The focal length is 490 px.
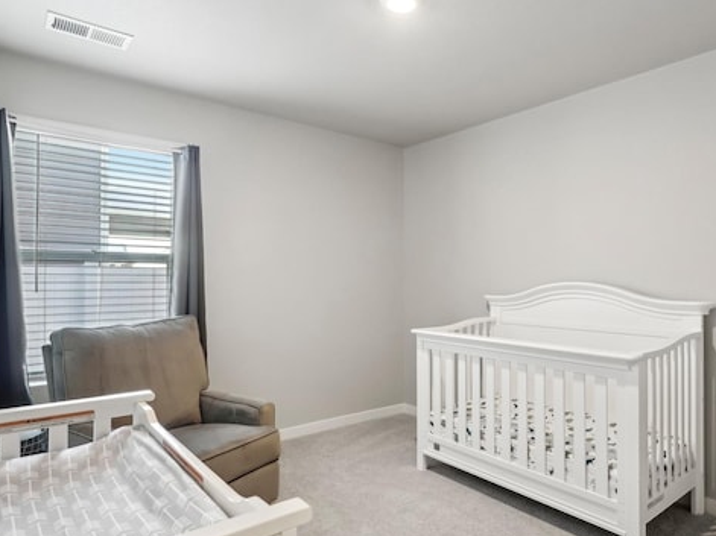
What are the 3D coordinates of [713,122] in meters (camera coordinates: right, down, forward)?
(1.78, -0.73, 2.32)

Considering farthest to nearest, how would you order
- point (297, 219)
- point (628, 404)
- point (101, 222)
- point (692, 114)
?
1. point (297, 219)
2. point (101, 222)
3. point (692, 114)
4. point (628, 404)

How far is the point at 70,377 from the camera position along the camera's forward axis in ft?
8.01

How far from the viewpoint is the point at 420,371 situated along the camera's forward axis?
9.78ft

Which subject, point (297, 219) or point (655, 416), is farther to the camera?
point (297, 219)

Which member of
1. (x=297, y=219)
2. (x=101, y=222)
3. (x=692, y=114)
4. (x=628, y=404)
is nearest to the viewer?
(x=628, y=404)

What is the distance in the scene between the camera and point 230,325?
3396 mm

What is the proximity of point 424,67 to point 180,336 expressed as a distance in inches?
78.4

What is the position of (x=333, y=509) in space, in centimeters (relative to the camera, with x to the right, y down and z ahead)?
(-11, 121, 248)

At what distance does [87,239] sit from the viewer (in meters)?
3.00

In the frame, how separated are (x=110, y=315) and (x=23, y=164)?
92 cm

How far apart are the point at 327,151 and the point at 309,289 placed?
1.08 meters

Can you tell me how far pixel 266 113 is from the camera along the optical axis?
353 cm

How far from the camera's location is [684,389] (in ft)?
7.35

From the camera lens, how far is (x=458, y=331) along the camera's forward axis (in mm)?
3268

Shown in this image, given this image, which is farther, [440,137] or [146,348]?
[440,137]

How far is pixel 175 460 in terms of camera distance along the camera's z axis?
4.61 ft

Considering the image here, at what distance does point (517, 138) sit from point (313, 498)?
8.47ft

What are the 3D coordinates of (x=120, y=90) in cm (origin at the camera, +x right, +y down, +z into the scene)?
(-137, -104, 304)

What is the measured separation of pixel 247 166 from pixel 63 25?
1311mm

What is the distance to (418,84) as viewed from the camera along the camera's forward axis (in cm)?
288

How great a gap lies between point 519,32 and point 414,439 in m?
2.68

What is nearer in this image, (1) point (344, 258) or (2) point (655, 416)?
(2) point (655, 416)
